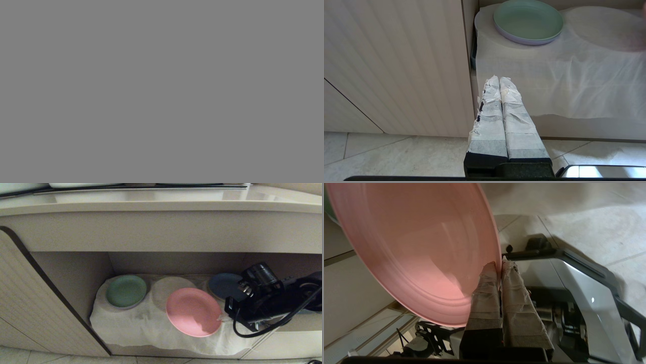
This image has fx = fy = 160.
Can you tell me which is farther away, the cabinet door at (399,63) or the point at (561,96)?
the point at (561,96)
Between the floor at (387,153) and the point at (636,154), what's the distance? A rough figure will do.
about 1.06 m
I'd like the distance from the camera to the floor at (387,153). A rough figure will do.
about 0.69 m
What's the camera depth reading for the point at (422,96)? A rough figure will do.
about 0.47 m
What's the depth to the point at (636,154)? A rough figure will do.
about 0.68 m
